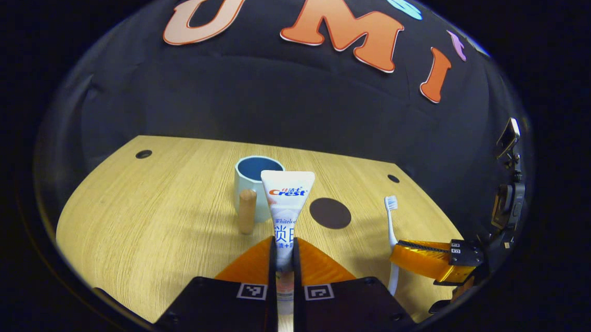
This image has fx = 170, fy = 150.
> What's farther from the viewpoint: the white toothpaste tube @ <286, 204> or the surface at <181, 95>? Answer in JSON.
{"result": "surface at <181, 95>"}
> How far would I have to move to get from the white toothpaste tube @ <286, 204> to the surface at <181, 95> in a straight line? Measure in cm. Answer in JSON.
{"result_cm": 51.7}
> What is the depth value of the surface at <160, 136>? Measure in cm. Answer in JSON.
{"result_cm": 46.4}
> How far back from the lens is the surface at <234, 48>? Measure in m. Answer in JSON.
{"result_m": 0.326}
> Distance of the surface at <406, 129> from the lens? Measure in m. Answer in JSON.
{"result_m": 0.596}
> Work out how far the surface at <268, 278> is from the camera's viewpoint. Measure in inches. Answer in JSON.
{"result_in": 2.8}
